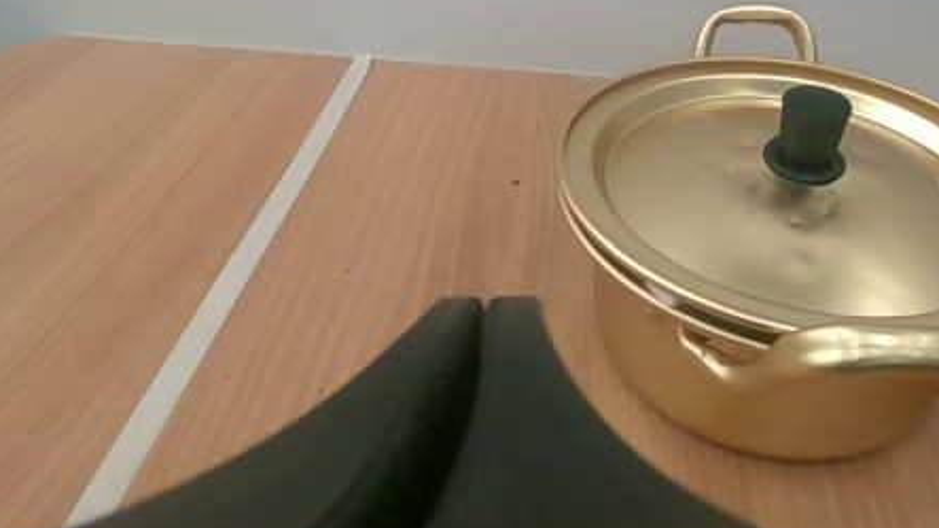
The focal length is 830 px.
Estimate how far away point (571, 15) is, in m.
0.485
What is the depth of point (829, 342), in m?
0.207
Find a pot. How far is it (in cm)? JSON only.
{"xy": [804, 348], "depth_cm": 20.9}
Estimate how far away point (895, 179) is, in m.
0.289
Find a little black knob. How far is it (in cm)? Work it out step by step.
Location: (808, 132)
Edges: (799, 183), (818, 87)
Span in the image = √((818 − 799)² + (183 − 87)²) = 98 px
Physical span ≈ 3.3 cm
Distance from the camera = focal length × physical span ÷ span in the image = 830 × 3.3 ÷ 98 = 27.9 cm
